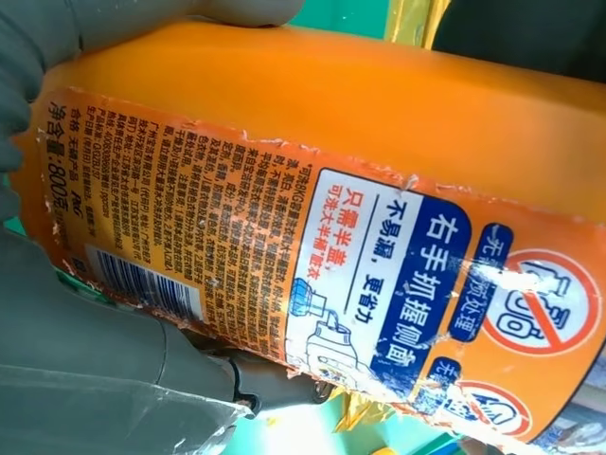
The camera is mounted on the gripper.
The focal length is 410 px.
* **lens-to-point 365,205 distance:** 8 centimeters
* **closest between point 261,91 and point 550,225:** point 550,225
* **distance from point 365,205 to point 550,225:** 3 centimeters
